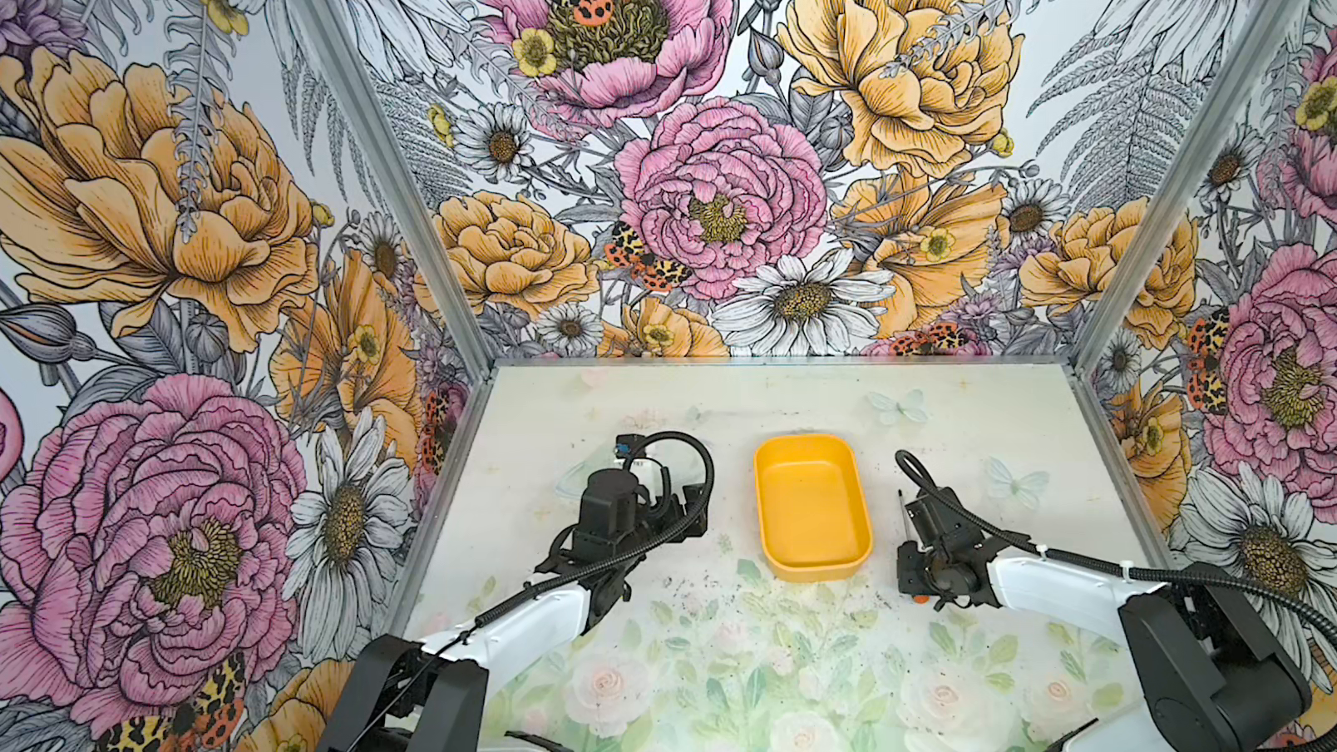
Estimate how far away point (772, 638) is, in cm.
89.2
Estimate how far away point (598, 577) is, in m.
0.655
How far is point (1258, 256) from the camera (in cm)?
85.0
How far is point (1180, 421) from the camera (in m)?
1.006
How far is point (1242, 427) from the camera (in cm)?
87.8
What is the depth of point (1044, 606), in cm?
60.9
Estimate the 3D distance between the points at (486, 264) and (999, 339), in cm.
97.2
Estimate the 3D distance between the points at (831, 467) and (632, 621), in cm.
40.6
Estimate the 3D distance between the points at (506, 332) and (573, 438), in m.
0.283
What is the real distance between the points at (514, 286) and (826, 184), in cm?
58.5
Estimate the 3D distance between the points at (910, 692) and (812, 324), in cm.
67.2
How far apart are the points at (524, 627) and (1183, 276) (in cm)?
106.2
